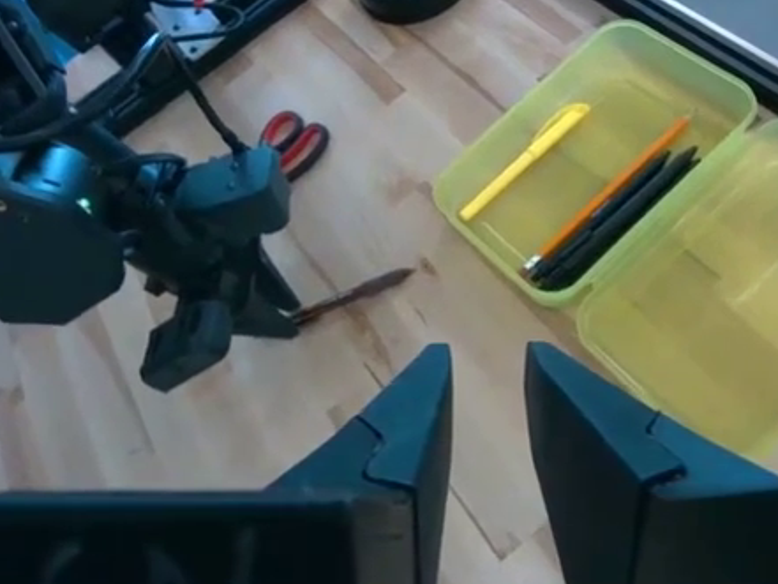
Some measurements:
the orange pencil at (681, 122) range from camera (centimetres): 44
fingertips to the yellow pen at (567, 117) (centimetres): 39
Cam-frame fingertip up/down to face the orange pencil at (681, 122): up
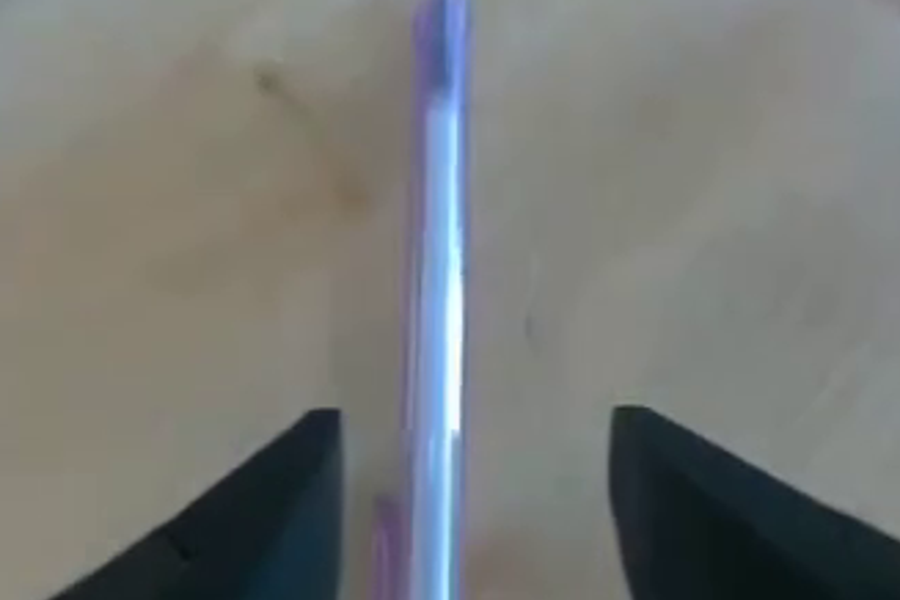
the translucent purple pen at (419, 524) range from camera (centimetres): 14
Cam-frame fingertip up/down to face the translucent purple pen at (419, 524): down
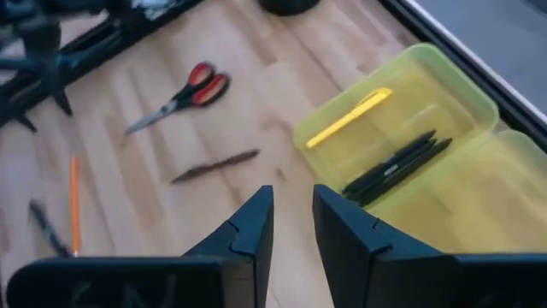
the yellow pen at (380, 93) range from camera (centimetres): 38
